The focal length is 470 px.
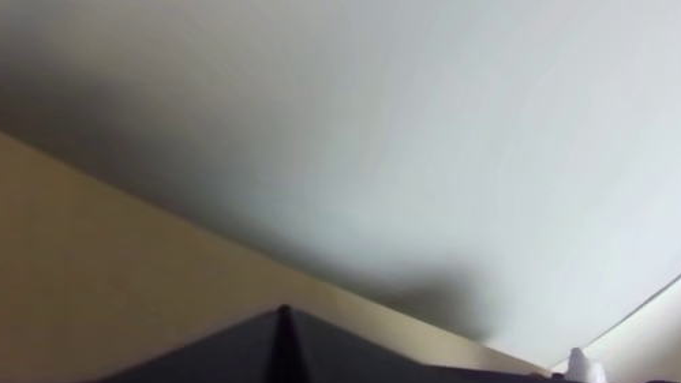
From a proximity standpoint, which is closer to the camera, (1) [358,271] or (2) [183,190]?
(2) [183,190]

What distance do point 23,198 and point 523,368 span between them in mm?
774

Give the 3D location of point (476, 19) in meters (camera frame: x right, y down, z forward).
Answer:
(0.145, -0.177, 0.454)

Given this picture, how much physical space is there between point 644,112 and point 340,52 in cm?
45.5

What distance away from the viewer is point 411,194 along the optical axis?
23.94 inches

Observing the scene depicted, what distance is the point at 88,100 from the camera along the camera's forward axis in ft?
1.438

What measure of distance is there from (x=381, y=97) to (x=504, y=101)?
0.503 feet

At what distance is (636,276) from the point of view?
874 millimetres

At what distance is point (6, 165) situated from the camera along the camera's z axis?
0.312 meters

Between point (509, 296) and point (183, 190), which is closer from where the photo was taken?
point (183, 190)

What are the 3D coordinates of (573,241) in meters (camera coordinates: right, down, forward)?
(0.406, 0.084, 0.741)

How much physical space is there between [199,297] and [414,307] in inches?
19.43

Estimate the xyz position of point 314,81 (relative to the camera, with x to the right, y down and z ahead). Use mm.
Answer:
(-25, -114, 477)

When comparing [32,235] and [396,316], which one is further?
[396,316]

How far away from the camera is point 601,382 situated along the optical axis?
2.015 feet

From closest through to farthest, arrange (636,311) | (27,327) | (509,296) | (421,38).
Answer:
(27,327) → (421,38) → (509,296) → (636,311)

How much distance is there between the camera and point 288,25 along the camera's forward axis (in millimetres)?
431

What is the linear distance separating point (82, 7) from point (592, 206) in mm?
750

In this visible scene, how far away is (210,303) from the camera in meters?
0.380

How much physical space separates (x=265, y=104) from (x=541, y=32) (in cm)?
31.7

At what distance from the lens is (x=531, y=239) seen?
71.7 cm

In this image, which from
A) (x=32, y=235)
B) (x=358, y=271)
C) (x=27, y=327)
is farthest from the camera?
(x=358, y=271)

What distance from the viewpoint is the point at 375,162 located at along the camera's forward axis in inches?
22.18
